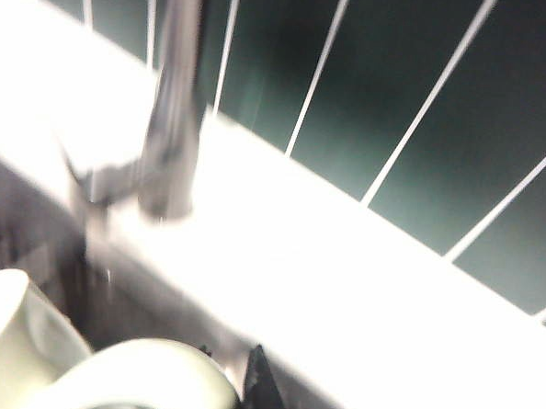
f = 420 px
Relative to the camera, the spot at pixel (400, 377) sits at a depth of 32 cm.
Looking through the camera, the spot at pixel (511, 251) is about 30 cm away.
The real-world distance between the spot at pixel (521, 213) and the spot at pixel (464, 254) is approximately 6 cm.
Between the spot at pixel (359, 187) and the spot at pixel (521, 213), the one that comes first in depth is the spot at pixel (521, 213).
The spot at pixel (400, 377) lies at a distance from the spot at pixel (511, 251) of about 12 cm.
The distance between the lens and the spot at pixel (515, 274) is 31 cm.
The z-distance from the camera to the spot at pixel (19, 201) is 33 cm.
